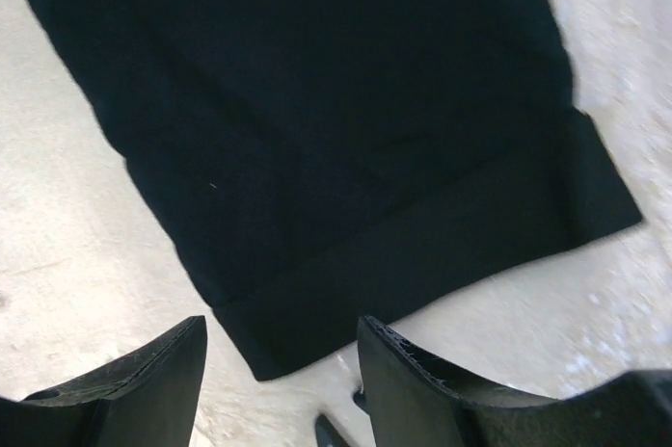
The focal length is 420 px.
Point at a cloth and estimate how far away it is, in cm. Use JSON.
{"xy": [354, 138], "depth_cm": 17.0}
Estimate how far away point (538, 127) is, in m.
0.15
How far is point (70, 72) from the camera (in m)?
0.20
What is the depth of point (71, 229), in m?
0.22
